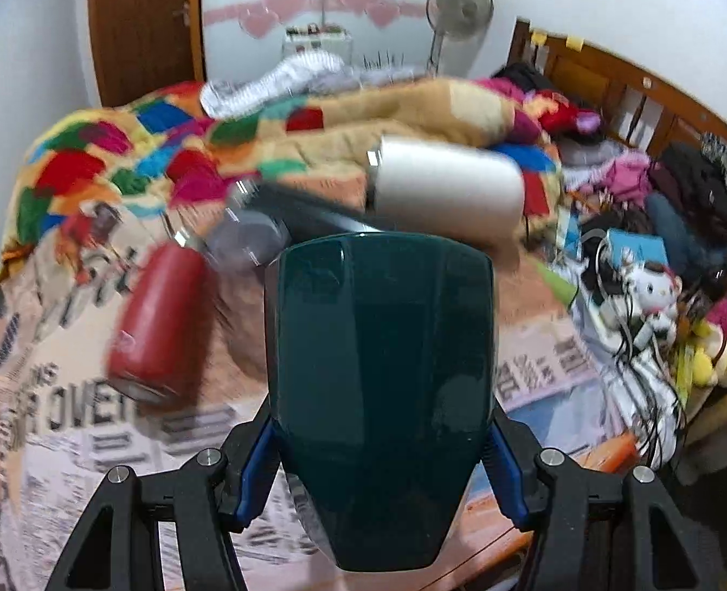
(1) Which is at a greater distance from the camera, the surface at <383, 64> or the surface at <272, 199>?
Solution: The surface at <383, 64>.
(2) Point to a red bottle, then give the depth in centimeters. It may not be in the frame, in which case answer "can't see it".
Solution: <158, 320>, 18cm
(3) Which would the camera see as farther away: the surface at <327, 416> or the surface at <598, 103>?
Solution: The surface at <598, 103>.
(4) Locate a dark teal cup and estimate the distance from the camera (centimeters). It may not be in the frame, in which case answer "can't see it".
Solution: <380, 380>, 7cm
